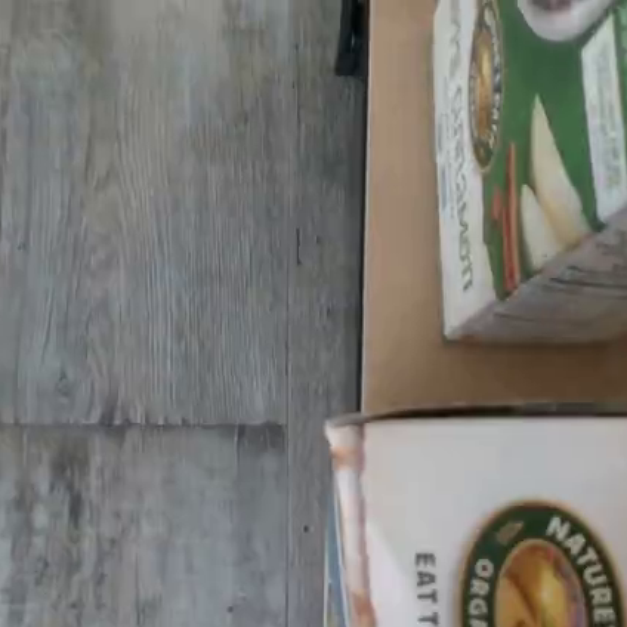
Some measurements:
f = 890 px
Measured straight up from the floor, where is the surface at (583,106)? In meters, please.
around 0.232 meters
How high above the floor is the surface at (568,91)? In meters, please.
around 0.226 meters
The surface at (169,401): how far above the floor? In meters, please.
around 0.000 meters
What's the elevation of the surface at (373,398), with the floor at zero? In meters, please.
around 0.078 meters
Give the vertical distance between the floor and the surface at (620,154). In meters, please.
around 0.247 meters
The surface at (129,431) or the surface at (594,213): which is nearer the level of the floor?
the surface at (129,431)
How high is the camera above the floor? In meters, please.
around 0.407 meters
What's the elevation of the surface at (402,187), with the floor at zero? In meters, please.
around 0.080 meters
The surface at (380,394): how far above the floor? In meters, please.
around 0.079 meters
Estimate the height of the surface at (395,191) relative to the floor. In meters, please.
around 0.080 meters
